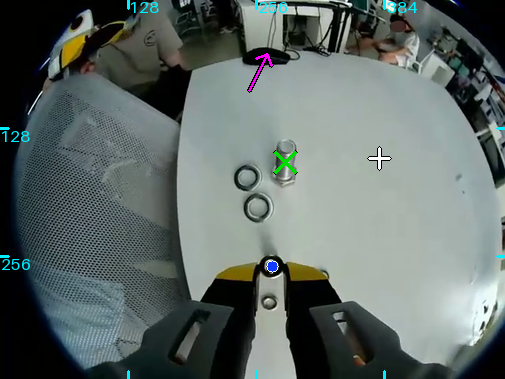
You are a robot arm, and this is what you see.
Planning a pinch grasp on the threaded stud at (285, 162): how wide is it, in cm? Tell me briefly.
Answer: 1.9 cm wide.
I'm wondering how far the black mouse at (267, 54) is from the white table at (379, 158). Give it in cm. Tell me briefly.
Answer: I'd say 31.7 cm.
